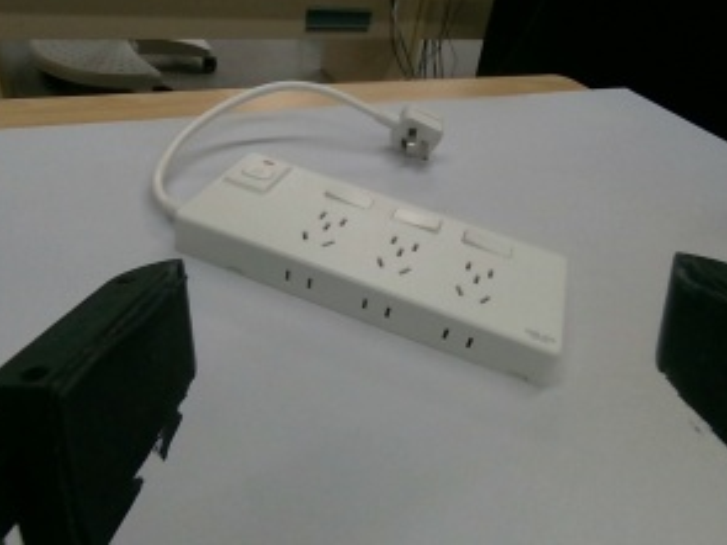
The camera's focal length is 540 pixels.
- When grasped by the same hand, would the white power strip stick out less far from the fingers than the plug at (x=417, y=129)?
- No.
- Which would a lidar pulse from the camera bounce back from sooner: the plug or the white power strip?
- The white power strip.
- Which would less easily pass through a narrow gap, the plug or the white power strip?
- The white power strip.
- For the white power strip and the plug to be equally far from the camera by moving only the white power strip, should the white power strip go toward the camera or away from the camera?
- Away from the camera.
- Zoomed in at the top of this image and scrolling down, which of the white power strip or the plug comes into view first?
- The plug.
